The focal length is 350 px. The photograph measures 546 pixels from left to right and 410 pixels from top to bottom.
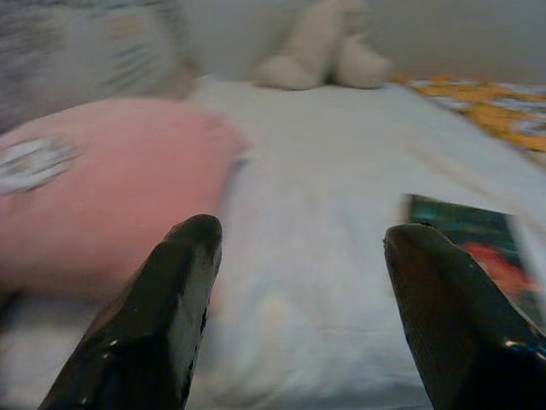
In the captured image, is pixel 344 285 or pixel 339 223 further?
pixel 339 223

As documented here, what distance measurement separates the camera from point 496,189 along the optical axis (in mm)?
576

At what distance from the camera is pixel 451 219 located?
473 mm

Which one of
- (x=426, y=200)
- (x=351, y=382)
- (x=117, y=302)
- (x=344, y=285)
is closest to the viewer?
(x=117, y=302)

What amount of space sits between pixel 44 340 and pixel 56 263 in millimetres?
88

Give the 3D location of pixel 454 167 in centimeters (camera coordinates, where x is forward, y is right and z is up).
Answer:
(64.8, 33.0, 7.3)

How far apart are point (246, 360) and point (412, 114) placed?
851mm

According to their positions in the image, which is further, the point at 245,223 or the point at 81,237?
the point at 245,223

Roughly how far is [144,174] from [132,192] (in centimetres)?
3.1

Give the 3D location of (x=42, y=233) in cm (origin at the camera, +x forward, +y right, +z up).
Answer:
(26.9, -18.5, -2.1)

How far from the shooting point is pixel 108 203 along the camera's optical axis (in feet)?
0.974

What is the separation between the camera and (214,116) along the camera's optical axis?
531mm

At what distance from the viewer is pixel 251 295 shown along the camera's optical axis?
35.8 centimetres

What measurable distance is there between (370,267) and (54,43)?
560 mm

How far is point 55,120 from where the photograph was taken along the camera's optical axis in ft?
1.286

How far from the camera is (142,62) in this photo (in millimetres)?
875

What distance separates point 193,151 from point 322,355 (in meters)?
0.261

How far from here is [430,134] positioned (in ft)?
2.703

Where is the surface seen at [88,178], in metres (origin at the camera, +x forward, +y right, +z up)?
(0.312, -0.172, 0.026)

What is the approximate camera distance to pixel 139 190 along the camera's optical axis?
32.0 centimetres

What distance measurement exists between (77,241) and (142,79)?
70.8 centimetres

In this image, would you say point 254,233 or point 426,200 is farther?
point 426,200

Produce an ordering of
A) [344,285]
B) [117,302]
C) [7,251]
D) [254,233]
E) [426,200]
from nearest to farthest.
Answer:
[117,302], [7,251], [344,285], [254,233], [426,200]
